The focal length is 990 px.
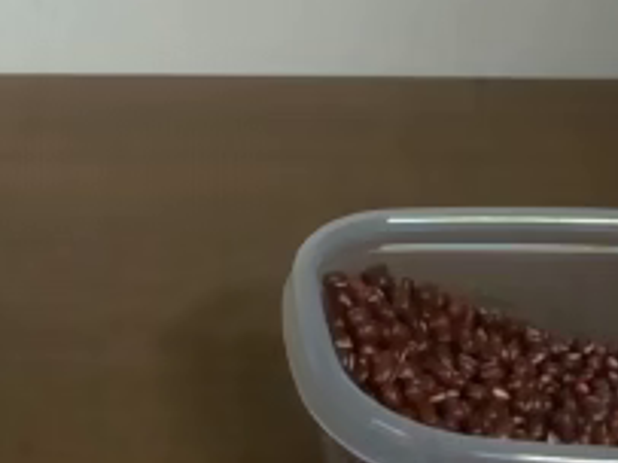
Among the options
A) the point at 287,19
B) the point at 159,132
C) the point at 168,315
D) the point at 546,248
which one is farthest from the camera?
the point at 287,19

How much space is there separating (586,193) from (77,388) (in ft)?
0.94

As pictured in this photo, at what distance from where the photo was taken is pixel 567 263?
35.6 cm

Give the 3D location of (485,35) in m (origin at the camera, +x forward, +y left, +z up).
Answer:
(0.634, -0.102, 0.119)

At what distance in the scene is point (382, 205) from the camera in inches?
19.78

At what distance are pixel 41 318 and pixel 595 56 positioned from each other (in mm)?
403

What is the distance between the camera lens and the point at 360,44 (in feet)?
2.06

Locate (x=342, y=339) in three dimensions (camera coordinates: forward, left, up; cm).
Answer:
(30.1, -0.8, -3.1)

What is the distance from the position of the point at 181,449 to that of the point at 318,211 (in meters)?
0.18

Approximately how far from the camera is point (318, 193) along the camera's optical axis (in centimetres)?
50.9

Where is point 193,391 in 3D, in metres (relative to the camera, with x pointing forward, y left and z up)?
(0.371, 0.044, -0.060)

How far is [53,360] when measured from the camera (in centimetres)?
37.5

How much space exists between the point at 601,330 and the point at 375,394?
0.378 feet

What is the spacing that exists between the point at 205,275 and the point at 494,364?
0.491 feet

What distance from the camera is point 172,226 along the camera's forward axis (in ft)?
1.53

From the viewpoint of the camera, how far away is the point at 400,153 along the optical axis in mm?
553

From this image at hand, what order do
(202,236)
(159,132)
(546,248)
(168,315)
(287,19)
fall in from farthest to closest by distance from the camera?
(287,19)
(159,132)
(202,236)
(168,315)
(546,248)

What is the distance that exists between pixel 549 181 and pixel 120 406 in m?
0.27

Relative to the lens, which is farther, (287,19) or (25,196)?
(287,19)

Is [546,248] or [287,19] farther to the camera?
[287,19]

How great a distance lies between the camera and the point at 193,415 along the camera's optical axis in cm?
36.0

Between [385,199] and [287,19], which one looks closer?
[385,199]

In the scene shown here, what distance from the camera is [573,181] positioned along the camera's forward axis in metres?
0.54
